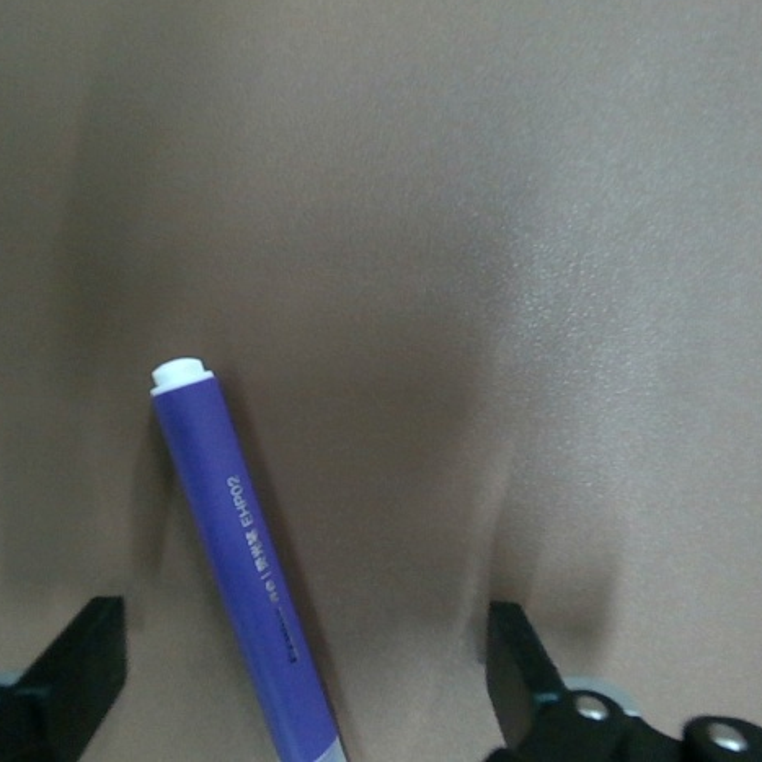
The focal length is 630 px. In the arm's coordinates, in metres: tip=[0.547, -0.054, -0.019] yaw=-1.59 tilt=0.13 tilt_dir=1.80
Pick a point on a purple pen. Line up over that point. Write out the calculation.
Purple pen: pixel (188, 395)
Going straight down, the gripper lands at: (308, 616)
Gap right in the picture ≈ -0.021 m
Gap up in the picture ≈ 0.062 m
Picture right, in the arm's axes = (cos(yaw), sin(yaw)) = (cos(-1.59), sin(-1.59)) = (-0.019, -1.000)
Picture up, in the arm's axes = (-sin(yaw), cos(yaw)) = (1.000, -0.019)
Move = gap right × picture right + gap up × picture up = -0.021 × (-0.019, -1.000) + 0.062 × (1.000, -0.019) = (0.062, 0.020) m
New position = tip + move = (0.547, -0.054) + (0.062, 0.020) = (0.609, -0.034) m
Distance to move = √(0.062² + 0.020²) = 0.065 m
Lined up to begin with (within 0.02 m)? 0.065 ≥ 0.02, so no
